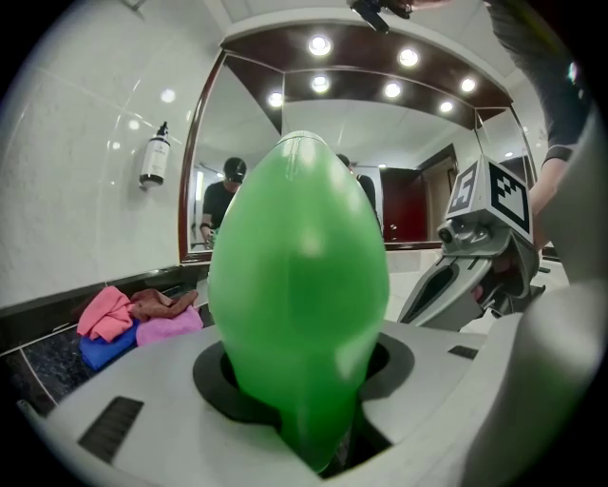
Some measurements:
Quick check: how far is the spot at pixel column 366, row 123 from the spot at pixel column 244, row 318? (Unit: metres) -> About 1.959 m.
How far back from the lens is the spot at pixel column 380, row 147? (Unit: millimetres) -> About 1691 mm.
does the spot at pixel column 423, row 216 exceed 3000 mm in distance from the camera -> No.
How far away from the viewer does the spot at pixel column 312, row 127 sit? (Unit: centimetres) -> About 143.0 cm.
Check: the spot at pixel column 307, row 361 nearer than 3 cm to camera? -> No.
